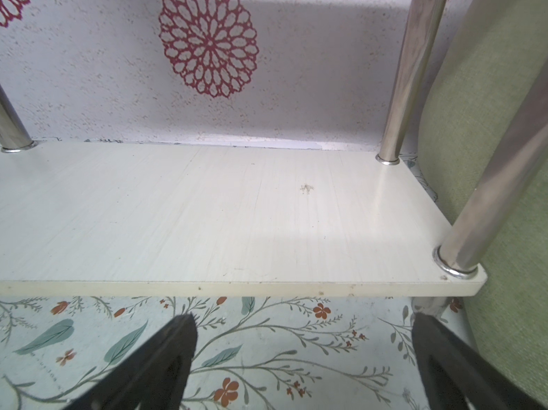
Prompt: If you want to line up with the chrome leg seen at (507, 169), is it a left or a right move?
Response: Right.

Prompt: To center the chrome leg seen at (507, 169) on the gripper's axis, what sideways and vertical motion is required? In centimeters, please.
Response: Right by 11.0 cm, then up by 4.3 cm.

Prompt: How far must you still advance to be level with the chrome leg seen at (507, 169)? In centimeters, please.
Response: 5.9 cm.

